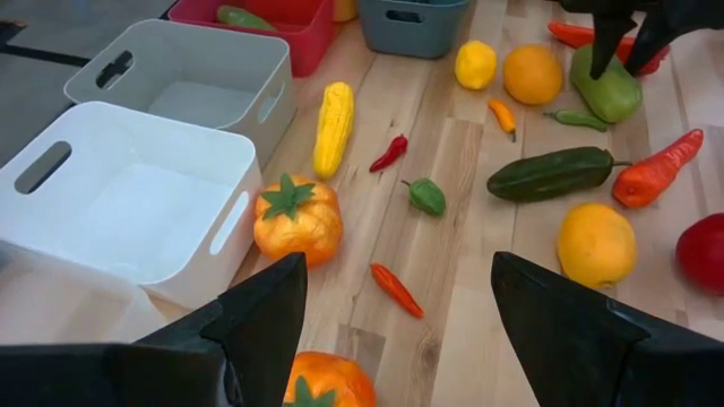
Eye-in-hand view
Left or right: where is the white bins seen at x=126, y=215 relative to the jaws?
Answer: left
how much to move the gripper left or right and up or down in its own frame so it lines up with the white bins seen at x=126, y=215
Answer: left: 0.249 m, then down: 0.076 m
